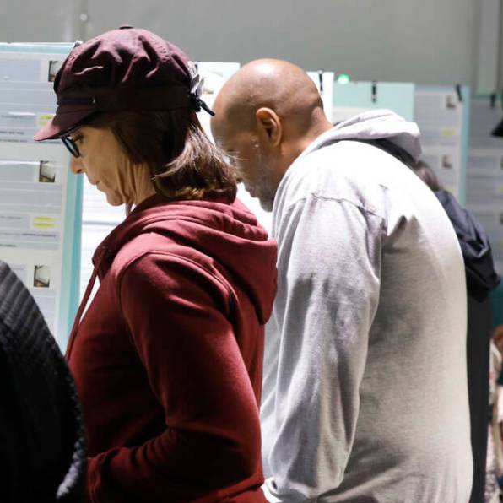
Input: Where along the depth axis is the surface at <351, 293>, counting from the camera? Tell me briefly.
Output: Around 2.76 metres.
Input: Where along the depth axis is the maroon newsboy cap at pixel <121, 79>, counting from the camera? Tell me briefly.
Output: Around 2.54 metres.
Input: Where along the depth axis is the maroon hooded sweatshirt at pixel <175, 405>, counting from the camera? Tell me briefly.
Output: Around 2.38 metres.
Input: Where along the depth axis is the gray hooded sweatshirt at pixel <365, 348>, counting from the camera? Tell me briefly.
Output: Around 2.79 metres.
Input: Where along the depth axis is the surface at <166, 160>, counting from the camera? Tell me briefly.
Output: Around 2.58 metres.
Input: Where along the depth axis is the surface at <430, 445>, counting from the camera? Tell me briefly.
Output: Around 2.87 metres.
